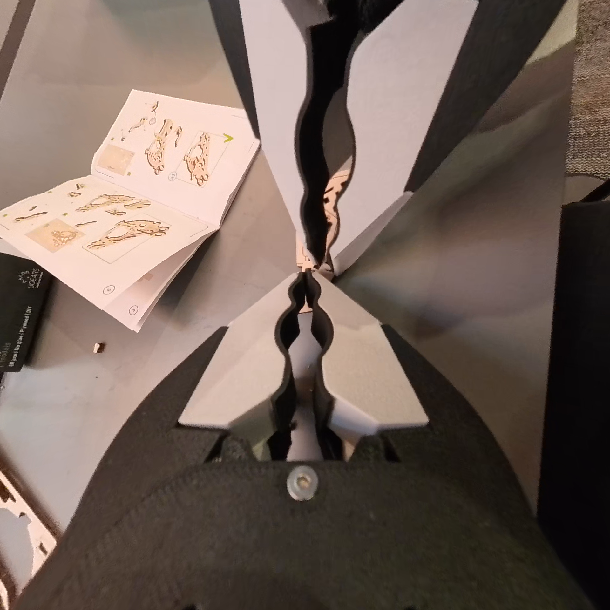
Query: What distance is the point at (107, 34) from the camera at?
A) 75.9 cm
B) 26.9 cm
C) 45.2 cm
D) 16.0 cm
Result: B
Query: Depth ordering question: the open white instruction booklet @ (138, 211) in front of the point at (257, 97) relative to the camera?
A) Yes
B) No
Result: B
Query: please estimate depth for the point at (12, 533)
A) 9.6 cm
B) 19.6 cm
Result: B
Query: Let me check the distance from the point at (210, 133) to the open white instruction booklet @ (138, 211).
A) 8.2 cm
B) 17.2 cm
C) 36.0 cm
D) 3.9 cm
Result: A
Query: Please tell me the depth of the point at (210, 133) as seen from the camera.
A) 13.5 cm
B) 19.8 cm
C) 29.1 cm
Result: B
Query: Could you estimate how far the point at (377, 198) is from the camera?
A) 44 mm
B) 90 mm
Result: B
